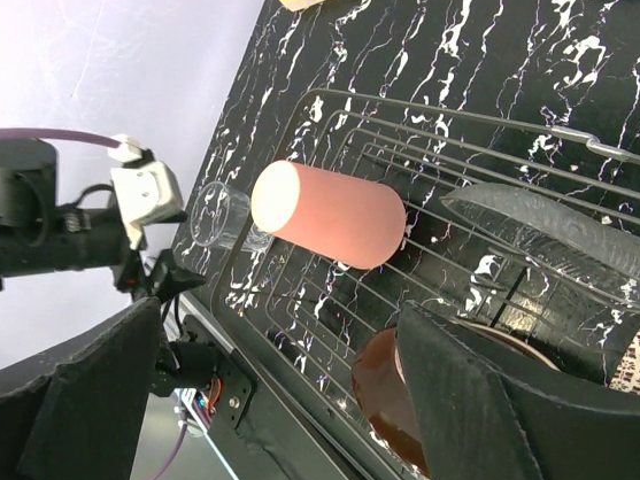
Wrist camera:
Q1. To get to the dish rack at (303, 311), does the salmon-pink cup need to travel up or down in the frame?
A1. down

Q2. Is the salmon-pink cup too big across to fit between gripper fingers set to 3 cm?
A2. yes

